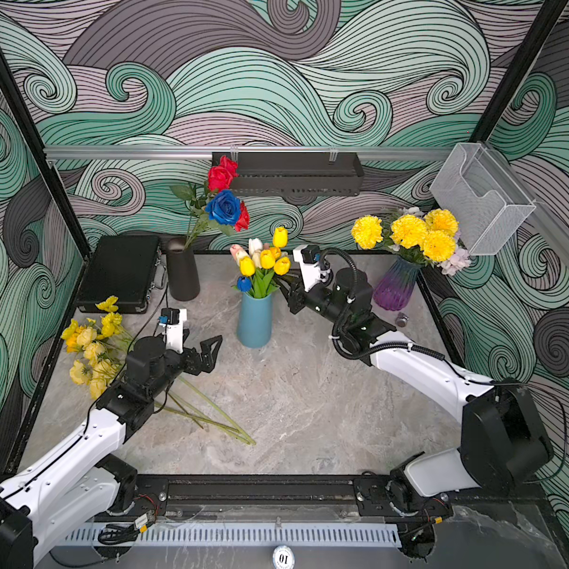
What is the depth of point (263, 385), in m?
0.920
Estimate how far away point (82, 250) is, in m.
1.235
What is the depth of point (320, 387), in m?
0.917
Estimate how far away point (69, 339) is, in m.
0.935
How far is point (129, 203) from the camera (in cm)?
113.2
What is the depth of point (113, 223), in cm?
118.6
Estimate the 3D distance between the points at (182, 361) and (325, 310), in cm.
31.0
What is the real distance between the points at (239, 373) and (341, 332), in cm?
37.7
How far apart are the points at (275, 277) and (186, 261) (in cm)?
31.0
